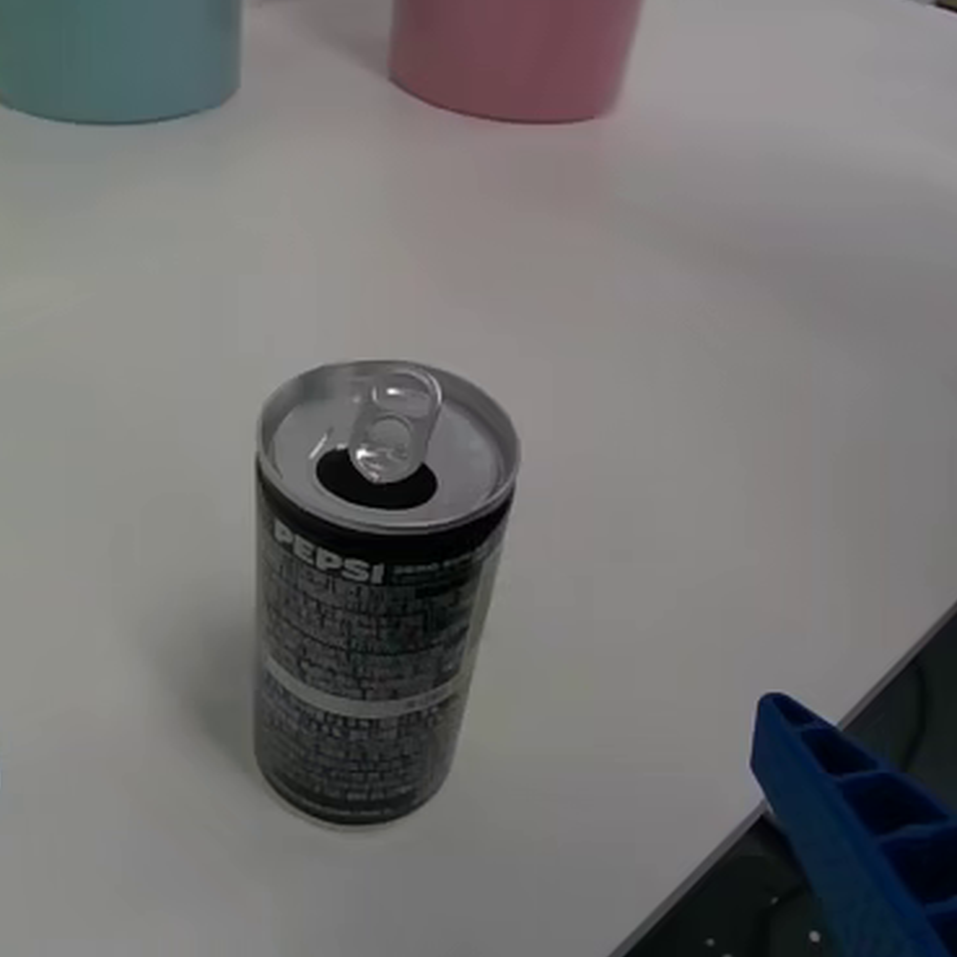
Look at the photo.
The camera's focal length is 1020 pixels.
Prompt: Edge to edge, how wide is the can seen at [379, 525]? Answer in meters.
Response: 0.048

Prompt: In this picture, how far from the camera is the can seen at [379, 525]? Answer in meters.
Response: 0.184

